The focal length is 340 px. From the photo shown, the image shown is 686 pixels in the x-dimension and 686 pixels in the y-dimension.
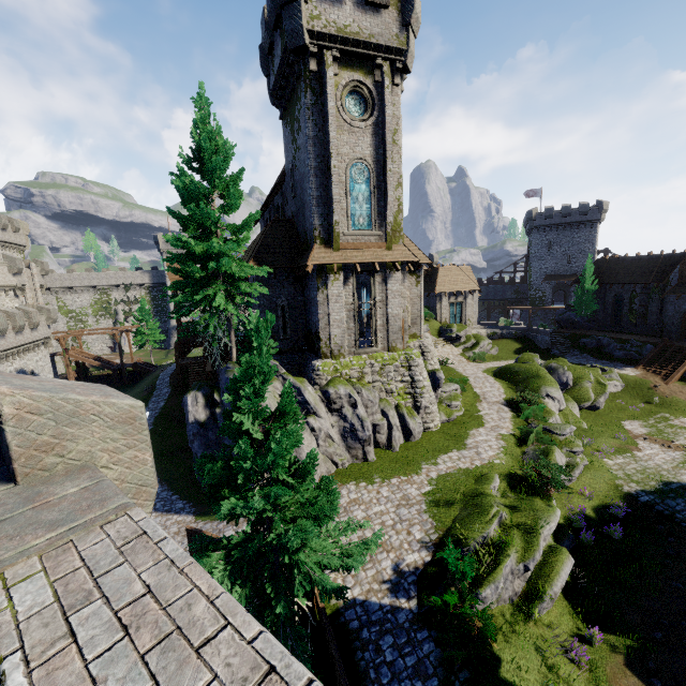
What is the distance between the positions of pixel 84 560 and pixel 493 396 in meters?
27.7

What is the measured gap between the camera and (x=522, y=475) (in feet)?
59.4

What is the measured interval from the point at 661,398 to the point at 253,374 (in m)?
36.3

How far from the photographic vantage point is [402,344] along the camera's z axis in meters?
22.3

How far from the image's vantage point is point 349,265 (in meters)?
20.2

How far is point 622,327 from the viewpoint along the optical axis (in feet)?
142

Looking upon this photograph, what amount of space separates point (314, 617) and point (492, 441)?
44.7 ft

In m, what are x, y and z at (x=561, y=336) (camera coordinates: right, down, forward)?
(27.40, -0.88, 43.09)

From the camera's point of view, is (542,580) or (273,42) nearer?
(542,580)

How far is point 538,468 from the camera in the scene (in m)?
16.5

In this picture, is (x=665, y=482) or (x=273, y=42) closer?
(x=665, y=482)

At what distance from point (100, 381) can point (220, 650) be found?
58.6 m

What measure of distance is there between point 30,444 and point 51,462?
28cm

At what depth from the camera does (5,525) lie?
2.77 meters

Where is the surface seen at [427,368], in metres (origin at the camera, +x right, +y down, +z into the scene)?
(5.83, 1.75, 23.78)

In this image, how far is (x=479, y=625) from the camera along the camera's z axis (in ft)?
34.6

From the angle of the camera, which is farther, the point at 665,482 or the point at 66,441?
the point at 665,482

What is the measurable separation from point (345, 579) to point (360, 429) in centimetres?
718

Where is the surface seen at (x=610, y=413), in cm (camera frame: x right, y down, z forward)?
(2204, 579, 2827)

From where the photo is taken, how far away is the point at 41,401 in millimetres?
3441

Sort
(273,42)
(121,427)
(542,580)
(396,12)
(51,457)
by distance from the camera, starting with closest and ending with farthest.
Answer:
(51,457)
(121,427)
(542,580)
(396,12)
(273,42)

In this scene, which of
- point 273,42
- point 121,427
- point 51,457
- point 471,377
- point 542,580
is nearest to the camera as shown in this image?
point 51,457

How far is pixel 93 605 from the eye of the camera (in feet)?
6.74
